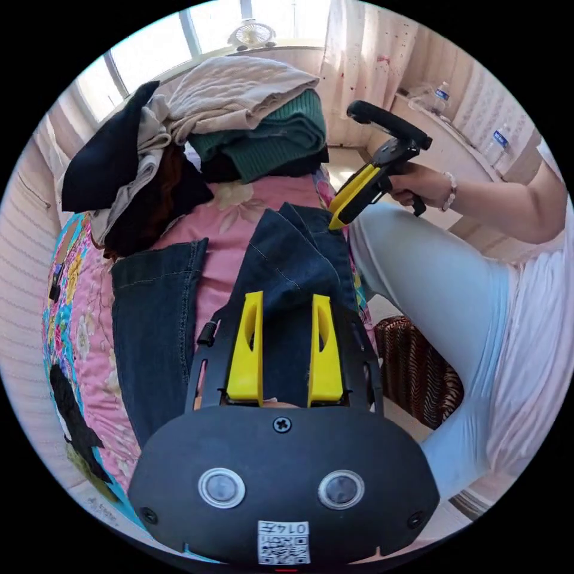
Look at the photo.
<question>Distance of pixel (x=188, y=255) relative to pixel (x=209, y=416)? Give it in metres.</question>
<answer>Around 0.333 m</answer>
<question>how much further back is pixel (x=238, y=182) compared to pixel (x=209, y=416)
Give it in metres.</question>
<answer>Around 0.323 m</answer>
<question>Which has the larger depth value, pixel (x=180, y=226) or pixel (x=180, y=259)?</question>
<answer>Pixel (x=180, y=226)</answer>
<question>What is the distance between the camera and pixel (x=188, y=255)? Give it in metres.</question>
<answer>Around 0.301 m</answer>
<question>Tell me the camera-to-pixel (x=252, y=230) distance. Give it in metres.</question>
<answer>Around 0.336 m</answer>
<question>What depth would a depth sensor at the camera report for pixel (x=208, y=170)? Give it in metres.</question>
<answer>Around 0.339 m</answer>
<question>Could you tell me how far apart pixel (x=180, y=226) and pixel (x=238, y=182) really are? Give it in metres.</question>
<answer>Around 0.184 m</answer>
